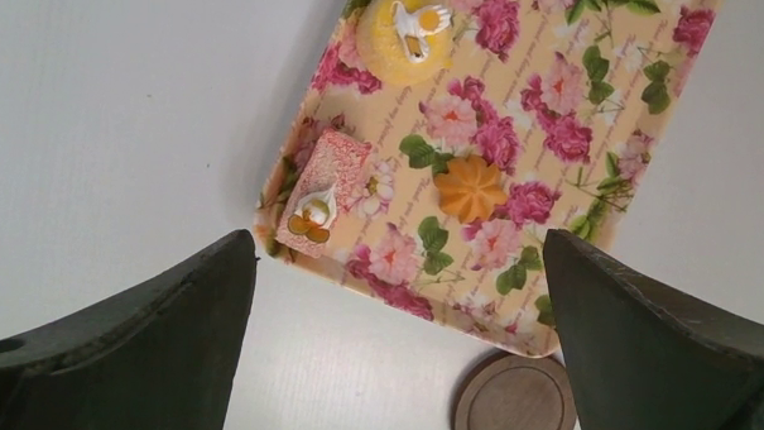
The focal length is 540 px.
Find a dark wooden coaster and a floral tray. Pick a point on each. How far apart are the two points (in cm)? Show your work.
Dark wooden coaster: at (514, 412), depth ≈ 36.0 cm
Floral tray: at (638, 36), depth ≈ 35.0 cm
Offset in the image plane ≈ 26.0 cm
Depth offset = 36.0 - 35.0 = 1.0 cm
Straight-line distance = √(offset in the image plane² + depth offset²) = √(26.0² + 1.0²) = 26.0 cm
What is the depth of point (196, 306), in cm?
10.5
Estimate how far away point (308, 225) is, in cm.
27.6
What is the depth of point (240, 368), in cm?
32.2
